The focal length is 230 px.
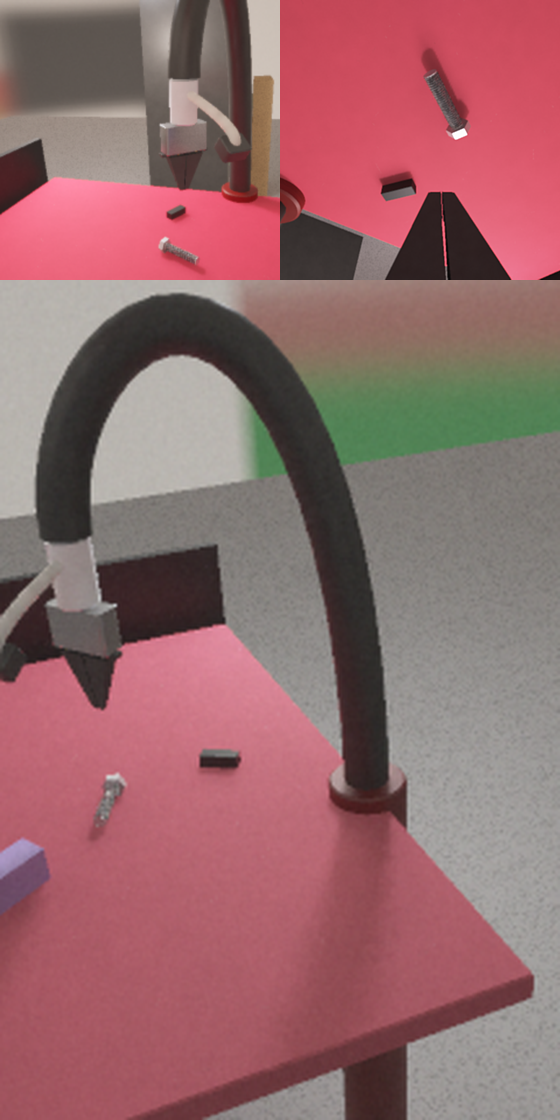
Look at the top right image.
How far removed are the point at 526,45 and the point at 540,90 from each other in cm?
5.5

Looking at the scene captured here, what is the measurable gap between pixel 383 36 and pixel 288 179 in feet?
0.82

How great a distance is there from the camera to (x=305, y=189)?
13.72 inches

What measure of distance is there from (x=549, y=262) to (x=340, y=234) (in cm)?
153.8

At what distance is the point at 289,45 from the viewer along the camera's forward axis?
0.23 m

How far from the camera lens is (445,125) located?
0.28 meters

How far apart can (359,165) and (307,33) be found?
170 mm

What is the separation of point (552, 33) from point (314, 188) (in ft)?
1.19

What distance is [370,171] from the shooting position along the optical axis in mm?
325

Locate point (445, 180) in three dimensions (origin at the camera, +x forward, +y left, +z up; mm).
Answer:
(333, -38, -60)

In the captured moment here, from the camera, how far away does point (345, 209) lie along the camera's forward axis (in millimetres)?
375

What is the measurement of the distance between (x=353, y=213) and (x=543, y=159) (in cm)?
30.7

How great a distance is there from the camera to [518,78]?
242mm

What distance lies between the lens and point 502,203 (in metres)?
0.36

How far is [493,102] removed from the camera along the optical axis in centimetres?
25.9

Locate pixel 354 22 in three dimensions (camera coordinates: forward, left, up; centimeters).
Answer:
(21.4, 6.2, 11.0)

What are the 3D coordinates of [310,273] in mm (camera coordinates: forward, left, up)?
(1400, 665, -809)

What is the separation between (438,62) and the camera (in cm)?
23.4
